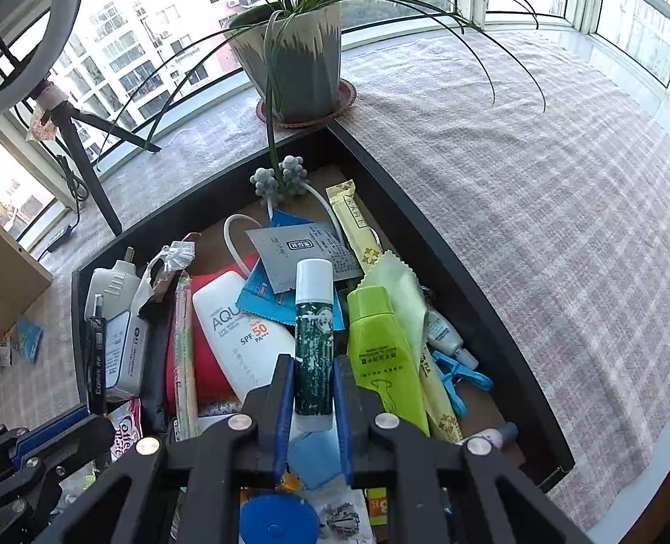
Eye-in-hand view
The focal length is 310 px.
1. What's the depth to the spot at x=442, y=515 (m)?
0.045 metres
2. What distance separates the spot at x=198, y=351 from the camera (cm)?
18.3 centimetres
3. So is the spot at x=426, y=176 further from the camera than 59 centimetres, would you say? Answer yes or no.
no
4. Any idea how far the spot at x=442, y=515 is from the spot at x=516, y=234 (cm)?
26.1 centimetres
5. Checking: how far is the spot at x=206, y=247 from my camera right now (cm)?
27.7 centimetres
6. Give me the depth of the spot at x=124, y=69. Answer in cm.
30.3 centimetres
